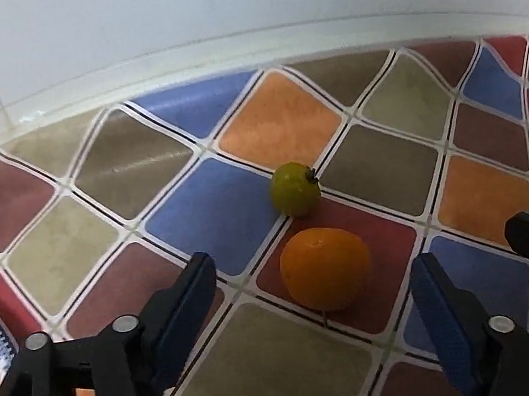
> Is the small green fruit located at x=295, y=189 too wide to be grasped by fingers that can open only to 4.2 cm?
no
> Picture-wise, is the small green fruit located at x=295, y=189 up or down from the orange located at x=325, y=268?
up
